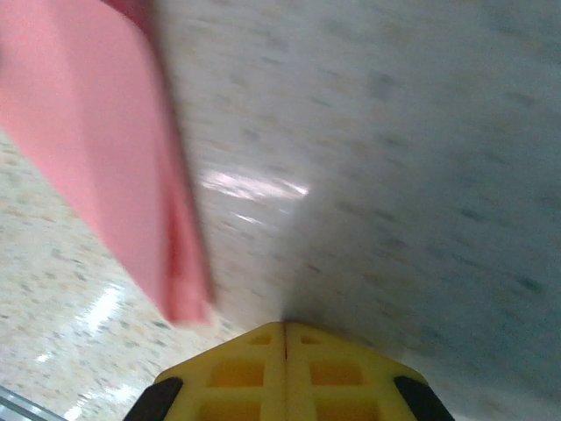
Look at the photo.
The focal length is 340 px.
### What depth would a depth sensor at the camera report for the point at (458, 229)? Use cm.
6.6 centimetres

### Roughly how much farther back than the point at (270, 354) is the point at (223, 321)? Use cm.
2.9 centimetres

### What's the length of the vector from the point at (270, 354) to the point at (125, 144)? Use cm.
6.2 centimetres

### please estimate depth for the point at (150, 141)
Use cm.
8.3 centimetres

### How do the point at (516, 397) and the point at (72, 266) compare, which is closer to the camera?
the point at (516, 397)

### Tell me the distance from the viewpoint to the point at (125, 144). Use cm.
8.6 centimetres

